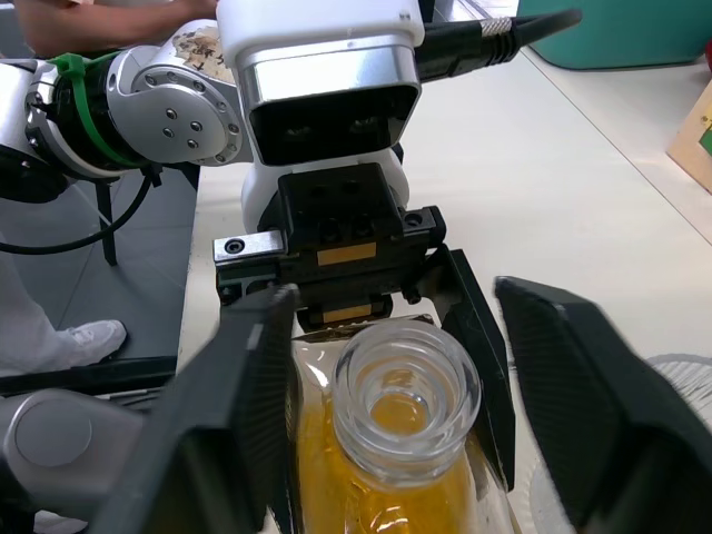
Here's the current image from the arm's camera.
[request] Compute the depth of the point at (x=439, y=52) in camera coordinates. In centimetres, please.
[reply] 12.5 centimetres
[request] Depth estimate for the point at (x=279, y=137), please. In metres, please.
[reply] 0.103 metres
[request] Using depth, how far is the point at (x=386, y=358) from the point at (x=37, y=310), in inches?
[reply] 41.1 inches
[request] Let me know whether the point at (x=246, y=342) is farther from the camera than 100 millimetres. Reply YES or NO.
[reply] NO
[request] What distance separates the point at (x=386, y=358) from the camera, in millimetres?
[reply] 105 millimetres
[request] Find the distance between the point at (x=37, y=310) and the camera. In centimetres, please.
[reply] 89.9 centimetres
